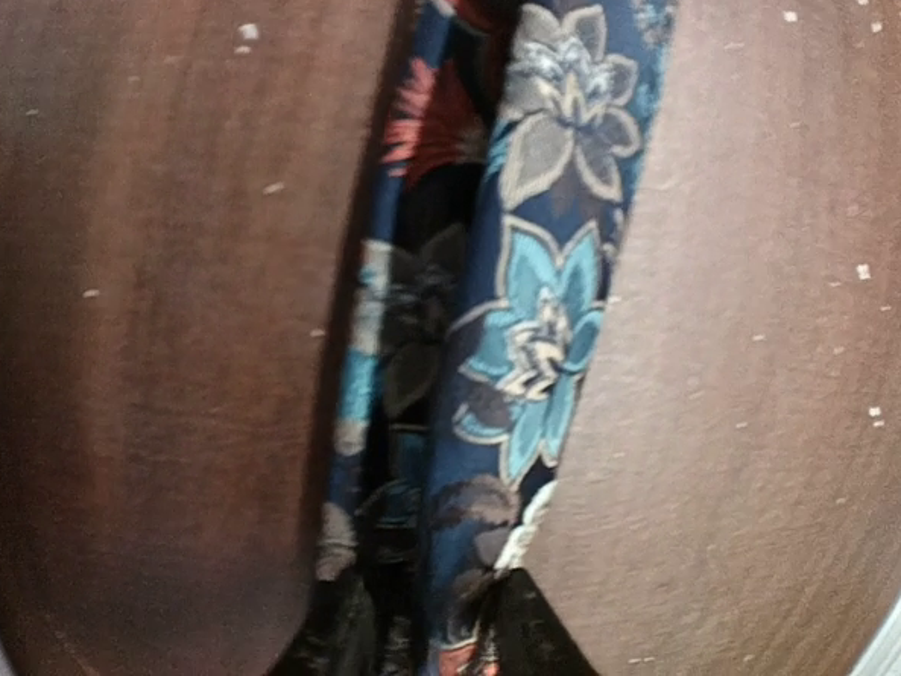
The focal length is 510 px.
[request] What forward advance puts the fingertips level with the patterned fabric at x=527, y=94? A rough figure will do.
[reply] 1 cm
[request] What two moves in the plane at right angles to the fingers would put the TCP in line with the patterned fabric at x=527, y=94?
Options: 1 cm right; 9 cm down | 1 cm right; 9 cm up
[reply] 1 cm right; 9 cm up
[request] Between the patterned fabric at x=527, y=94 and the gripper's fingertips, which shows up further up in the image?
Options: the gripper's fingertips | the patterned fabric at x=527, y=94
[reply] the patterned fabric at x=527, y=94
